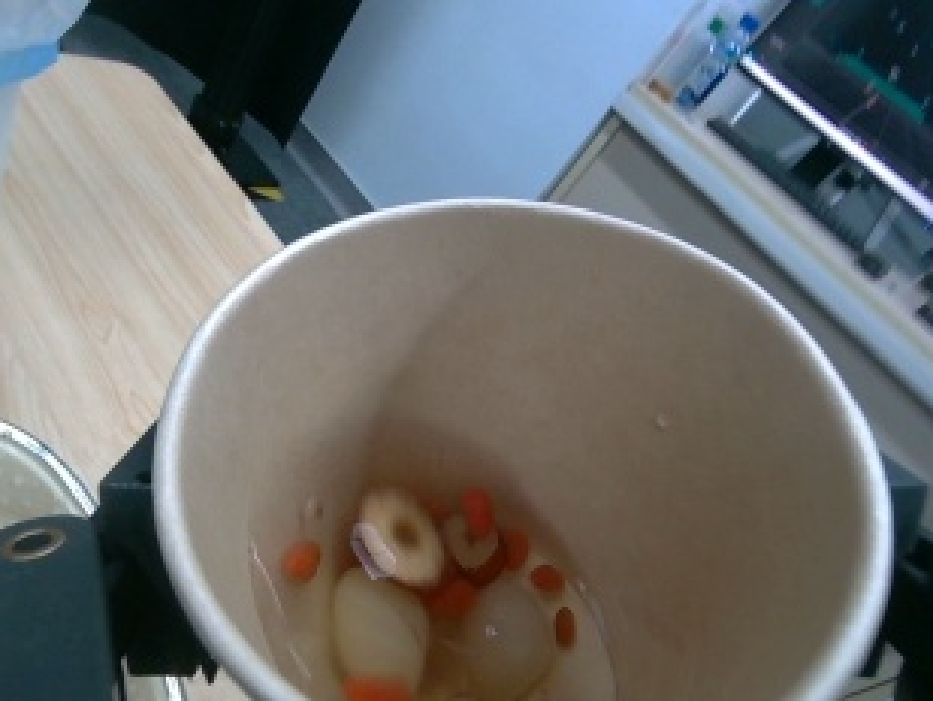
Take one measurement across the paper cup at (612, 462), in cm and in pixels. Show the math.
Actual size ≈ 7.5 cm
Opposite edges: (155, 462), (877, 462)
Apparent size = 877 − 155 = 722 px
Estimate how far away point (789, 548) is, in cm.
7.6
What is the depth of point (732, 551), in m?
0.087
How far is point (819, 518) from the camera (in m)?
0.072
